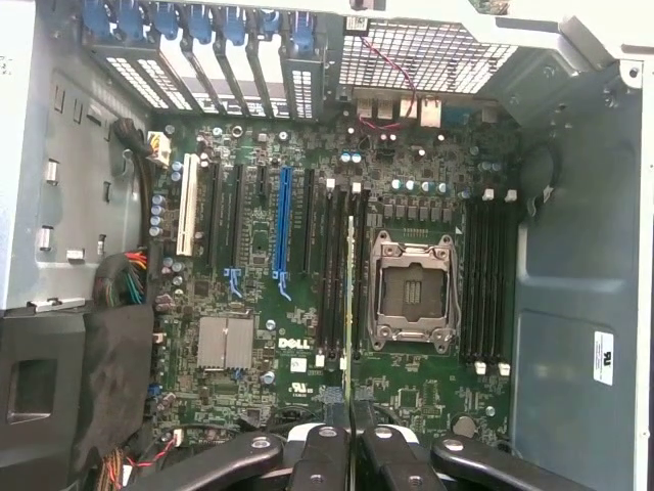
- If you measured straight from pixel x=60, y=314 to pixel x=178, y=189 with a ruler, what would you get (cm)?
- 15.5 cm.
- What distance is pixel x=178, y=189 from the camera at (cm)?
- 34.9 cm.
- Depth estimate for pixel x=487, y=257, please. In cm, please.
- 35.3 cm.
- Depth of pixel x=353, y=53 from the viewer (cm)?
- 27.4 cm.
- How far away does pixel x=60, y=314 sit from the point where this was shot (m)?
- 0.223 m.
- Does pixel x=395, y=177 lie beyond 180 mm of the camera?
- Yes.
